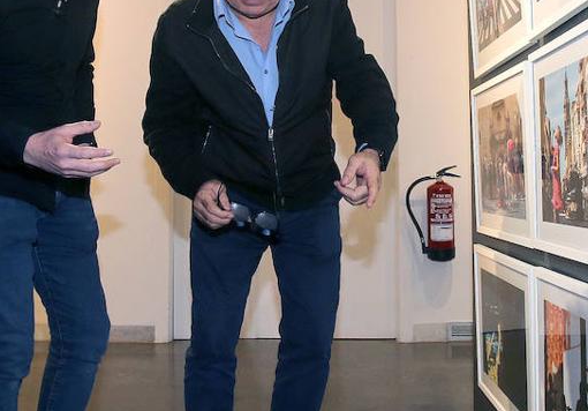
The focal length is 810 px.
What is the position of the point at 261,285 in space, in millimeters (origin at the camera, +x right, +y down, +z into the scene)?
(-201, 491, 4966)

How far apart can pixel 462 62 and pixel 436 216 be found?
967mm

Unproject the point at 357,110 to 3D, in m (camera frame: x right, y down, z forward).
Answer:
(0.18, -0.26, 2.25)

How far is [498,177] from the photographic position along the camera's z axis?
7.49 ft

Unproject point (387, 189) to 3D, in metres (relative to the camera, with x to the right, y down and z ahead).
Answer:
(0.57, -0.09, 4.93)

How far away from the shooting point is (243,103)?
208cm

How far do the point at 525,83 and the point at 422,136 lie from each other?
3.00m

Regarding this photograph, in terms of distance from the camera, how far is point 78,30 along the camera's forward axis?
6.75 ft

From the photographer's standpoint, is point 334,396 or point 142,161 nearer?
point 334,396

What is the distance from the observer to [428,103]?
491 cm

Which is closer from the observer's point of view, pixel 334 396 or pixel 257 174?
pixel 257 174

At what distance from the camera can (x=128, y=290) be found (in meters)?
4.96

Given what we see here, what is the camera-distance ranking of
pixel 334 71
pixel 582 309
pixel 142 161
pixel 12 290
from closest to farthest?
pixel 582 309
pixel 12 290
pixel 334 71
pixel 142 161

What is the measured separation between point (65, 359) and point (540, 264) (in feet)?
4.03

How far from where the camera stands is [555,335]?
1774 mm

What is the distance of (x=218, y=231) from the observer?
211 centimetres

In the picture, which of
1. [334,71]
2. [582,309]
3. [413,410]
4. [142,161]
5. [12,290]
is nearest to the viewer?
[582,309]

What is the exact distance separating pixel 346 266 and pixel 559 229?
333cm

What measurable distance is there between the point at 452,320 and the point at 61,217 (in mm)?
3317

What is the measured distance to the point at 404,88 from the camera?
491cm

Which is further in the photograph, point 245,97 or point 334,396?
point 334,396

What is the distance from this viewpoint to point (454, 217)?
16.1 ft

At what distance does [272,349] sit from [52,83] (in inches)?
115
